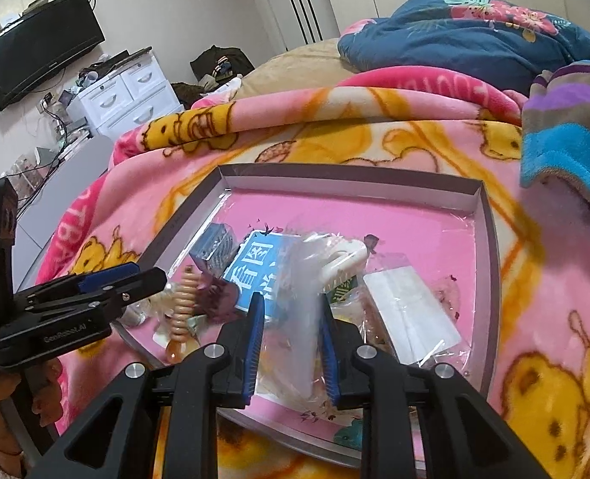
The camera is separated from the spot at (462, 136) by 27.3 centimetres.
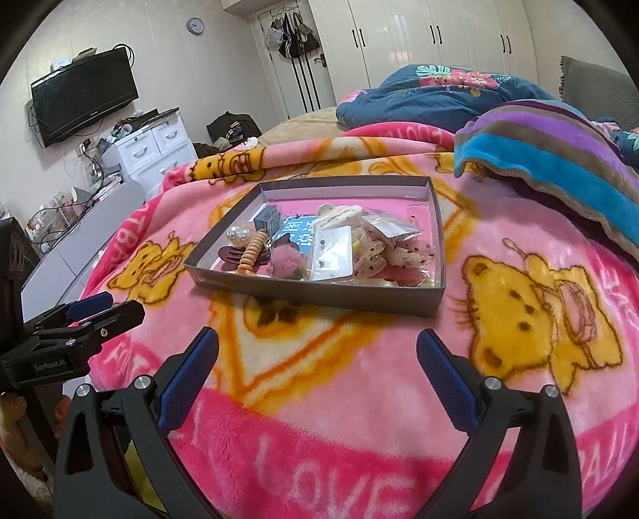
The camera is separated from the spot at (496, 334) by 16.8 centimetres.
